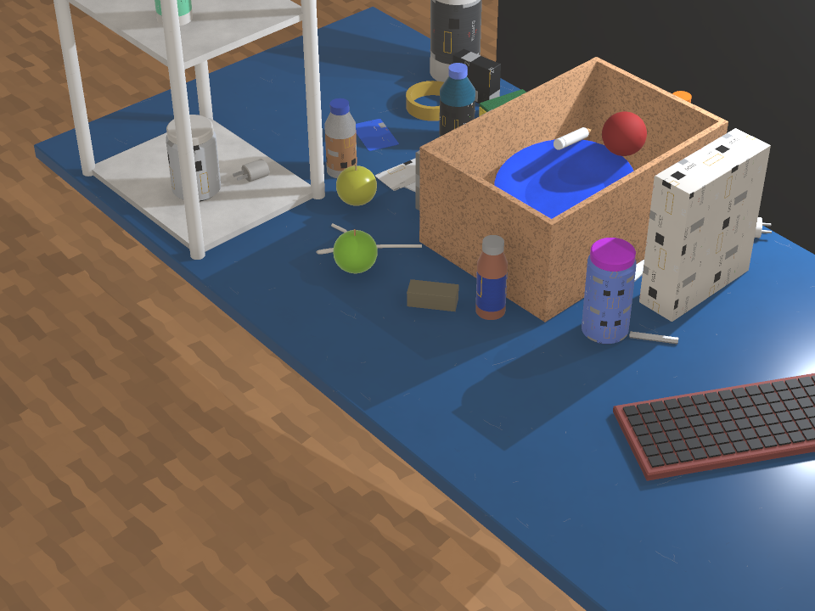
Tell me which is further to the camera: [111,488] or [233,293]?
[111,488]

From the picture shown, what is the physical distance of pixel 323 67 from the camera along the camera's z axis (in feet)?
8.79

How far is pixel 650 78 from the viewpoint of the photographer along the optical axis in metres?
2.86

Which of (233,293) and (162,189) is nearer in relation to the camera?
(233,293)

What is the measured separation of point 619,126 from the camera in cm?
221.9

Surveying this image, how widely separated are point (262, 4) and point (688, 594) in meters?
1.04

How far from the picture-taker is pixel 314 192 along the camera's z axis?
2355 mm

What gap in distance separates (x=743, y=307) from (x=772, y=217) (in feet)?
2.18

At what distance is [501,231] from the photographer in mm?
2106

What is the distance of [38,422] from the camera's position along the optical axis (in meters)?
3.15

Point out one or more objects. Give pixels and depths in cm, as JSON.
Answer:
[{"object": "box", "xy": [703, 223], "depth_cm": 205.1}, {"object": "jar", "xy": [202, 158], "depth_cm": 228.8}]

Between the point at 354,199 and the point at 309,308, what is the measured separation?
9.57 inches

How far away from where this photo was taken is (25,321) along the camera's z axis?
341.3 centimetres

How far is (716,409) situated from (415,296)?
1.495 feet

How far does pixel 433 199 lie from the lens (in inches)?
86.46

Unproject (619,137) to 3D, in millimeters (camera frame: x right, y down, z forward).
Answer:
(313, -249, 2219)

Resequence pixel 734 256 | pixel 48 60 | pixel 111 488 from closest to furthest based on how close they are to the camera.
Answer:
pixel 734 256, pixel 111 488, pixel 48 60

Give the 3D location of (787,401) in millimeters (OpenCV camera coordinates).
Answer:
(499, 127, 1972)
